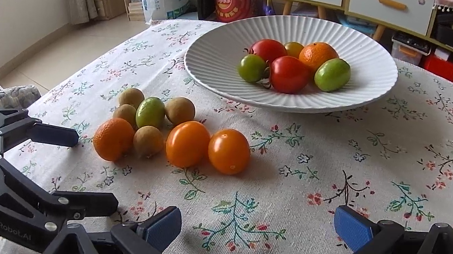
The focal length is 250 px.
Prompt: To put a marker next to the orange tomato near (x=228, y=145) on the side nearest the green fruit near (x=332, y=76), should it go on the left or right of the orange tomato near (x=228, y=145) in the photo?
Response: right

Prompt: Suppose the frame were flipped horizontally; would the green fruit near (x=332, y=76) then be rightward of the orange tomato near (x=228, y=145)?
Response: no

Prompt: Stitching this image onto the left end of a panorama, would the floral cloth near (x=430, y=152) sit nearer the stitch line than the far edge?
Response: yes

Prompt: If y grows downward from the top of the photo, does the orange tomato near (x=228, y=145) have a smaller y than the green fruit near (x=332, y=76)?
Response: no

